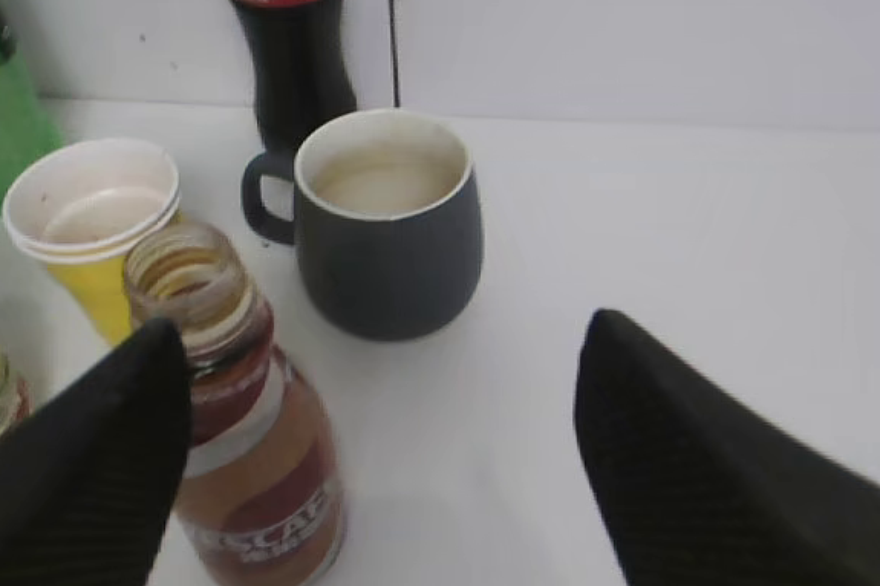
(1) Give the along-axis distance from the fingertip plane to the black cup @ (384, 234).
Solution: About 16.9 centimetres along the axis.
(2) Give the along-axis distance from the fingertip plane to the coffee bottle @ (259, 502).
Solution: About 6.6 centimetres along the axis.
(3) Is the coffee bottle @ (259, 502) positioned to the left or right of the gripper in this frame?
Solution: left
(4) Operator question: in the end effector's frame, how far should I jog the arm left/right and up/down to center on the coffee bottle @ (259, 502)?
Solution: Move 3.6 centimetres to the left and 9.2 centimetres down.
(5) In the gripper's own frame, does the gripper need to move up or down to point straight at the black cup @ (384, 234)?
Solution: In the end effector's frame, pointing straight at the black cup @ (384, 234) requires the gripper to move down.
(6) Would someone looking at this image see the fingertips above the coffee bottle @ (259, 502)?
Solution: Yes.
